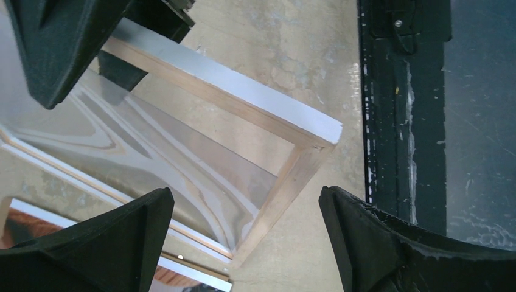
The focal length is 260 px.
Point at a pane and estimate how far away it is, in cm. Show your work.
Position in the image: (106, 133)
Edge pixels: (92, 175), (138, 99)
Size in pixels = √((138 - 92)² + (175 - 99)²) = 89 px
Actual size ≈ 14.9 cm
Distance from the camera = focal length · actual size / size in pixels = 260 · 14.9 / 89 = 43.5 cm
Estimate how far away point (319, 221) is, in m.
0.407
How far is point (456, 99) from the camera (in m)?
0.375
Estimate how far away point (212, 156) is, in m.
0.413
